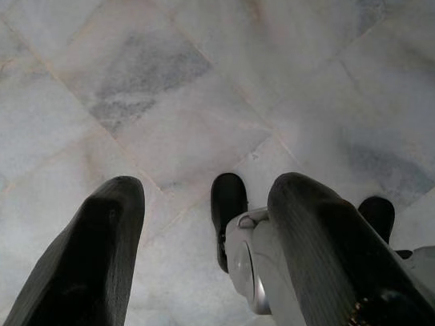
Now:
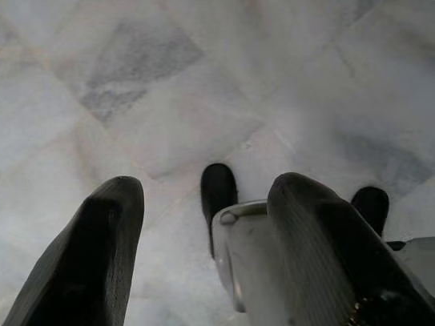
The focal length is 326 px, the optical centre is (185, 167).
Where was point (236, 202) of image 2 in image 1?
[247, 210]
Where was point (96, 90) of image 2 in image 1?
[105, 101]
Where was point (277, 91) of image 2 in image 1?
[283, 103]
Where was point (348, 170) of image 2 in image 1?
[354, 180]
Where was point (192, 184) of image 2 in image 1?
[200, 194]
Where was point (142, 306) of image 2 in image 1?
[149, 317]
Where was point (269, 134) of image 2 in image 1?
[276, 145]
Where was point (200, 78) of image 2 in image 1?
[208, 89]
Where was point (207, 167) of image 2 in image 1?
[218, 176]
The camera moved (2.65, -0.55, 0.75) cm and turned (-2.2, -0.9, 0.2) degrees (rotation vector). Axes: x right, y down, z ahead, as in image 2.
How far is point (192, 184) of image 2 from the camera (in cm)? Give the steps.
Match in image 1: (200, 194)
Lens distortion: small
Without the rotation = (200, 194) rotated by (2.2, 0.9, -0.2) degrees = (205, 181)
Disparity in x = 205 - 192 = 13 px
Pixels from centre = 205 - 185 = 20 px
Depth = (focal length * move right - pixels from centre * move ahead) / disparity = (326 * 2.65 - 20 * 0.75) / 13 = (863.9 - 15) / 13 = 848.9 / 13 = 65.3 cm
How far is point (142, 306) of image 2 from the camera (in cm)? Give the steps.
Match in image 1: (149, 317)
Lens distortion: small
Without the rotation = (149, 317) rotated by (2.2, 0.9, -0.2) degrees = (155, 302)
Disparity in x = 155 - 142 = 13 px
Pixels from centre = 155 - 185 = -30 px
Depth = (focal length * move right - pixels from centre * move ahead) / disparity = (326 * 2.65 - (-30) * 0.75) / 13 = (863.9 - (-22.5)) / 13 = 886.4 / 13 = 68.2 cm
